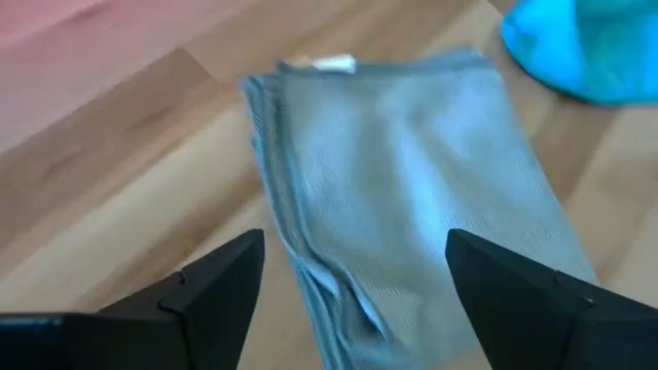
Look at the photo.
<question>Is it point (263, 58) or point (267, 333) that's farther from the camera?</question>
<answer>Point (263, 58).</answer>
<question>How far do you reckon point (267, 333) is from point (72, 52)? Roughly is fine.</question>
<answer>About 16 centimeters.</answer>
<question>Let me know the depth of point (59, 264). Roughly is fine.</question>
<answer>About 13 centimeters.</answer>
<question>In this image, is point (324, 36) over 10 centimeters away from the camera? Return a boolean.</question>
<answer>True</answer>
